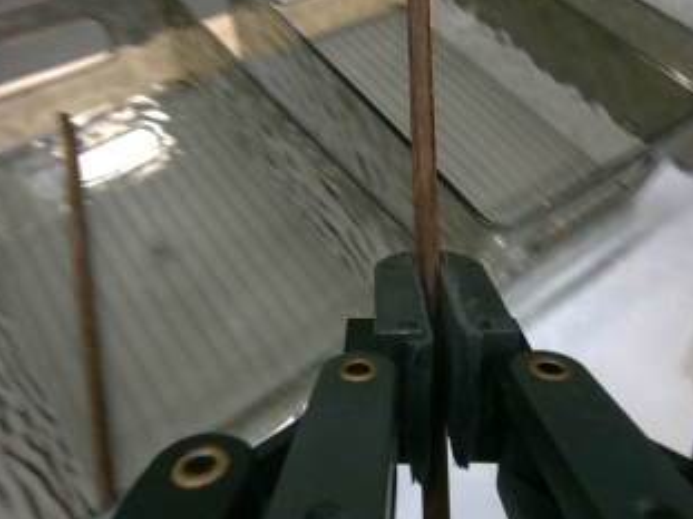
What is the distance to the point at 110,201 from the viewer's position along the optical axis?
287mm

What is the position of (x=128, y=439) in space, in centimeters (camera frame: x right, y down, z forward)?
(-9.3, 7.7, 21.4)

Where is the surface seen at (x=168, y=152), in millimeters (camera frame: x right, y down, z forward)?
(-109, -66, 308)

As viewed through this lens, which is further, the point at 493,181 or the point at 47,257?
the point at 493,181

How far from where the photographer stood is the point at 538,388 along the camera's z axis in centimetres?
6.5

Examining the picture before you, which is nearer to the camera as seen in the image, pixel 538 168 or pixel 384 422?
pixel 384 422

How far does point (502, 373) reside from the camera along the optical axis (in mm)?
73

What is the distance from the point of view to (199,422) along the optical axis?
22.0cm

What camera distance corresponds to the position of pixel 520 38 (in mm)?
313

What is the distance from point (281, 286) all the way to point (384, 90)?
0.560ft

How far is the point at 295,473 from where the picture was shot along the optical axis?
0.054 m

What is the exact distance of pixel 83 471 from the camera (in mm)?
204

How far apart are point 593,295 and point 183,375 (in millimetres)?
214

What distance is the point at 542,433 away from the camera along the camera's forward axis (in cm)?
5.8

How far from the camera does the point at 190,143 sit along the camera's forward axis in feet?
1.023

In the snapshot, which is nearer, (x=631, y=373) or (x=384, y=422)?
(x=384, y=422)

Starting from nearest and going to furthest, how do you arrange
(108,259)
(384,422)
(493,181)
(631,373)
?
(384,422)
(631,373)
(108,259)
(493,181)

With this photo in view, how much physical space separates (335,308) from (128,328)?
10.1cm

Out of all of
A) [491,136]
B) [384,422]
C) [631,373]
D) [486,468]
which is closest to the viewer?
[384,422]

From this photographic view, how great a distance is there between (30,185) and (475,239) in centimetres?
25.8

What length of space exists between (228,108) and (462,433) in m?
0.260

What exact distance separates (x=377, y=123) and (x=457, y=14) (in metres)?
0.191

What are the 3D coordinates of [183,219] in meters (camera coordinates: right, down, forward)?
(-0.091, -0.023, 0.280)
